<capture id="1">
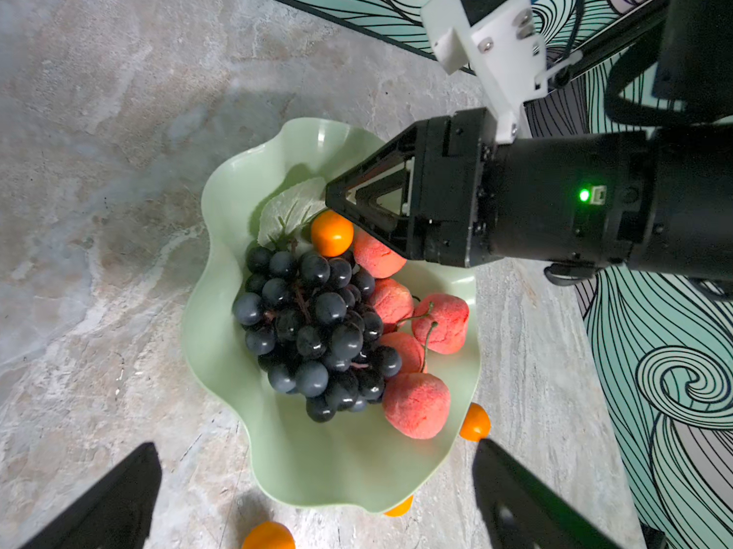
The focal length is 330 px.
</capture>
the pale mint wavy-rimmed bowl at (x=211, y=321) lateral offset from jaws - Left 5 cm
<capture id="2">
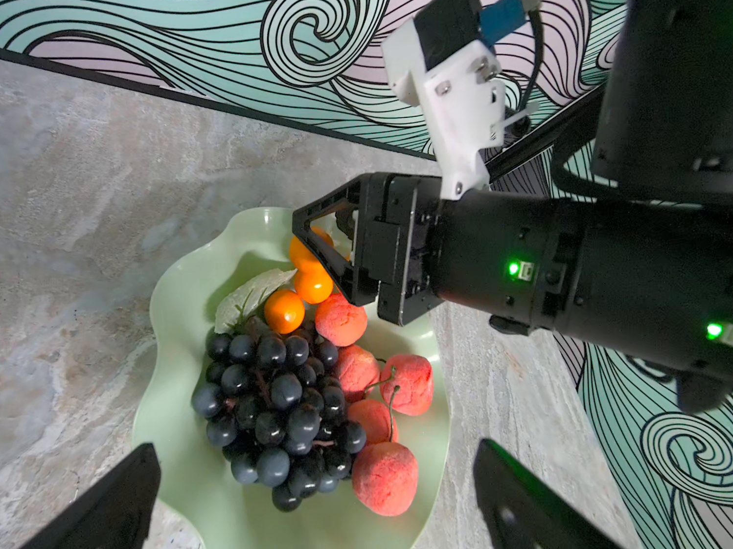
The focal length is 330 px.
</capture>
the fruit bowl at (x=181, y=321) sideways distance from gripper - Left 8 cm
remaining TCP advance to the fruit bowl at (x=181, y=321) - 9 cm
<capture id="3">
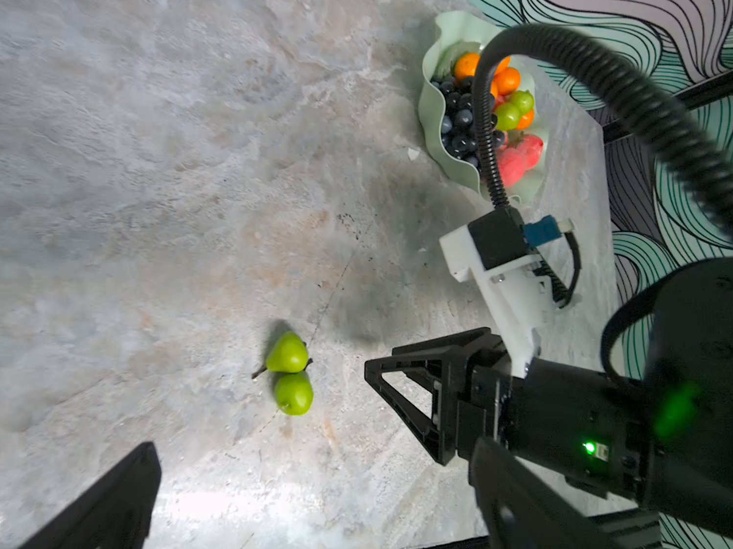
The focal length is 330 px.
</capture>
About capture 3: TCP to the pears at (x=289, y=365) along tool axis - 14 cm
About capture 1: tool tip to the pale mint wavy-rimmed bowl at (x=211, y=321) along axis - 8 cm
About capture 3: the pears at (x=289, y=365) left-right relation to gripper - Left
